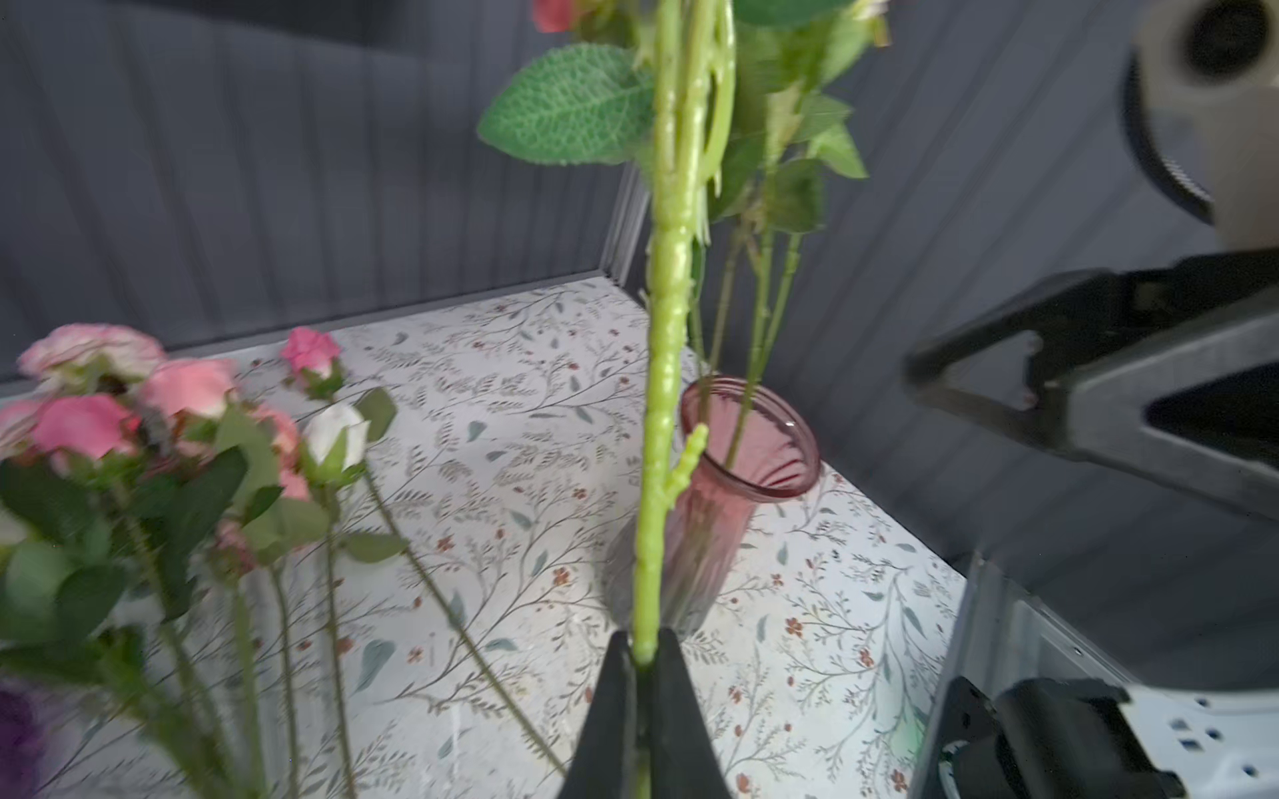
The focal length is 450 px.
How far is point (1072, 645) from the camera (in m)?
0.542
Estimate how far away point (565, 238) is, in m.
0.777
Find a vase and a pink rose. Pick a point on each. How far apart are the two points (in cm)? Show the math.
Vase: pixel (775, 470), depth ≈ 31.2 cm
Pink rose: pixel (188, 384), depth ≈ 32.7 cm
Difference across the image ≈ 42.7 cm
Depth difference = 32.7 - 31.2 = 1.5 cm
Straight-line distance = √(difference across the image² + depth difference²) = √(42.7² + 1.5²) = 42.7 cm
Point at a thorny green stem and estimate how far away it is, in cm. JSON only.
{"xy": [433, 589], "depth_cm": 36.6}
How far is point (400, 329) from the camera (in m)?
0.571
